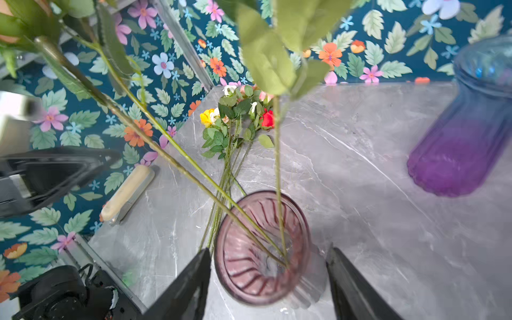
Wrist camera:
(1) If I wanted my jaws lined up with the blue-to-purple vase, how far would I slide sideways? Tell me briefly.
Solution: 28.5 centimetres to the right.
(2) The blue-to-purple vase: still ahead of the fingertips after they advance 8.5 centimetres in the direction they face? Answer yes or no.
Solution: yes
